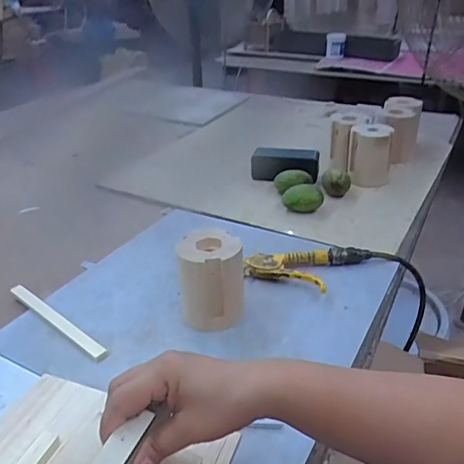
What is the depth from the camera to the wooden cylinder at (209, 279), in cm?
58.1
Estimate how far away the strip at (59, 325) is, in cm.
59.8
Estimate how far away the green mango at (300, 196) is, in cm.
83.2
